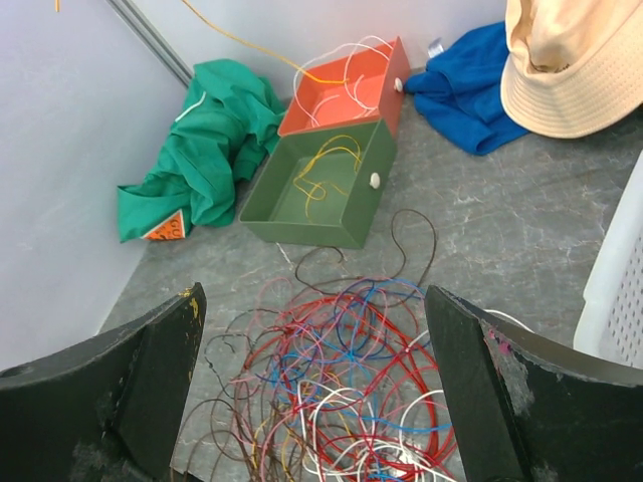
The left-right offset of the green tray near column 343, row 213 with respect to the end effector is 3 cm right.
To line the gripper up with the white basket near column 608, row 333, it needs to move 20 cm right.
To be level with the white basket near column 608, row 333, the gripper must still advance 4 cm.
